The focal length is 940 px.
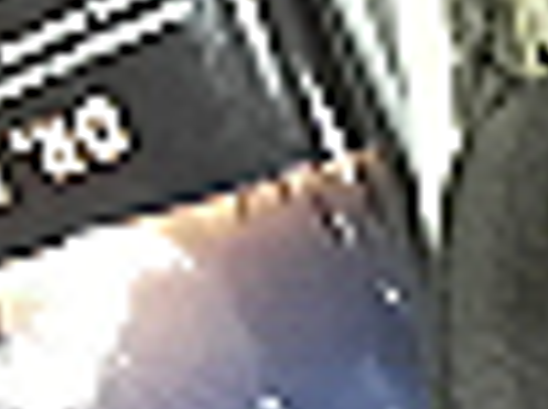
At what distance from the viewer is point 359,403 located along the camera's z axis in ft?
0.466

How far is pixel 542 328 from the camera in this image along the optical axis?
8.8cm

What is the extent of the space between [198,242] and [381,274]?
3.0 centimetres

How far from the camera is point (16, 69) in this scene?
0.162 metres

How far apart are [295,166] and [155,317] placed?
35 mm

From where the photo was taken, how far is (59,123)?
16.0cm

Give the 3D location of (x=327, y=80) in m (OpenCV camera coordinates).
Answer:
(0.008, -0.019, 0.143)

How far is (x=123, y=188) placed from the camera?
0.155 m

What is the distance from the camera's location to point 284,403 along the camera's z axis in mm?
148

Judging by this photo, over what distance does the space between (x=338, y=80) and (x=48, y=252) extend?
0.059 meters

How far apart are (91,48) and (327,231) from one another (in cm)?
4.9

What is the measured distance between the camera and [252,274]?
0.147m

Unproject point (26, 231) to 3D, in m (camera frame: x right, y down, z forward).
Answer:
(-0.042, 0.004, 0.167)

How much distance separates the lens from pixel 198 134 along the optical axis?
14.8 cm

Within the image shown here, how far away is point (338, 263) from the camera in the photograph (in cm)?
14.2

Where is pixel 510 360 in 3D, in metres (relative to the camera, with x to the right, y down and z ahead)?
(0.022, 0.014, 0.085)
